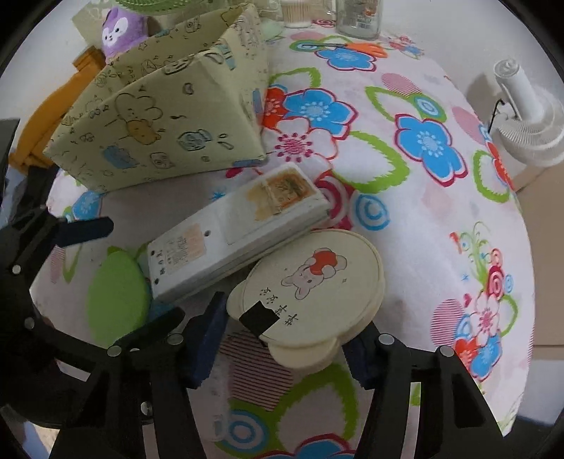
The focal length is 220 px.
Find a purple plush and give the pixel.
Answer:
(121,30)

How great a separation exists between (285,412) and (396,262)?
122mm

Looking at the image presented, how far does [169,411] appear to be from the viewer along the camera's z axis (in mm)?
42

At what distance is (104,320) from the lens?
13.4 centimetres

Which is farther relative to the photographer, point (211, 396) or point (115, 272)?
point (115, 272)

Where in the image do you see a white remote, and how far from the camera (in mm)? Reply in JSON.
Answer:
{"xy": [232, 232], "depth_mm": 116}

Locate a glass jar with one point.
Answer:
(359,17)

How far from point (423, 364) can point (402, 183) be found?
12.8 centimetres

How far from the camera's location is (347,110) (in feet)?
0.55

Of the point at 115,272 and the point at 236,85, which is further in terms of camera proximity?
the point at 115,272

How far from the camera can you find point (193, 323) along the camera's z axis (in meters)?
0.09

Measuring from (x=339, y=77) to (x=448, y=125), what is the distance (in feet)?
0.44

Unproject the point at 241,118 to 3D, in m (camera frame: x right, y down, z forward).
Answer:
(-0.022, -0.069, 0.107)

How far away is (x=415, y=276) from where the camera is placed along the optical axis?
12.2cm

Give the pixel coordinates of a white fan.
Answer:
[525, 117]

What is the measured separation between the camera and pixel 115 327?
0.13 metres

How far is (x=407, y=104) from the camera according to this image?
166 mm

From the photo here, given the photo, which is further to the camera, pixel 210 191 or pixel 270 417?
pixel 210 191

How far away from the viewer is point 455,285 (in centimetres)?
11.5

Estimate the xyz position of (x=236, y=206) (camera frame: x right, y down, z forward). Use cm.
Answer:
(-2.5, -2.0, 12.4)

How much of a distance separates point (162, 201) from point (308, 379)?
0.17 m
